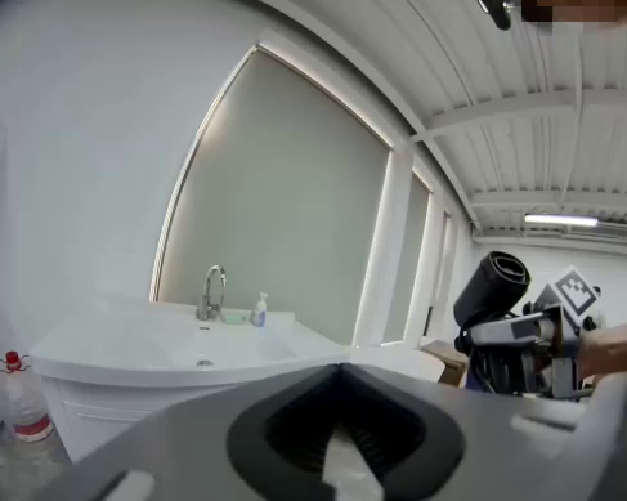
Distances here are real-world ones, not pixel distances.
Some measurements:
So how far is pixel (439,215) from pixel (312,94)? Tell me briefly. About 2.05 m, straight-line.
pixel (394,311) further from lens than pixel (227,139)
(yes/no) Yes.
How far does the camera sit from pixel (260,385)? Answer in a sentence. It's roughly 0.07 m from the lens.
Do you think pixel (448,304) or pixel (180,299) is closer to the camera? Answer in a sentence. Pixel (180,299) is in front.
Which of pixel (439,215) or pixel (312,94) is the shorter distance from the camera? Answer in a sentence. That's pixel (312,94).
